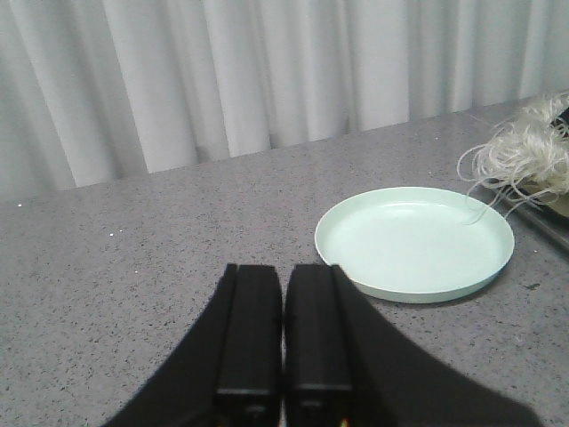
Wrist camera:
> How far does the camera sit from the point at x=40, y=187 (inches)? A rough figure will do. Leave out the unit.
29
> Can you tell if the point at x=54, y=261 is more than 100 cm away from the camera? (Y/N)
N
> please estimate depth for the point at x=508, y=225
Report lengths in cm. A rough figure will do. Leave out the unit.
41
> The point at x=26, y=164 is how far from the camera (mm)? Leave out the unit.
717
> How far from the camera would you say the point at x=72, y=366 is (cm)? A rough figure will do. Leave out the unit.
36
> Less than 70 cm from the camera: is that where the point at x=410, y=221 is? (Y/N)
Y
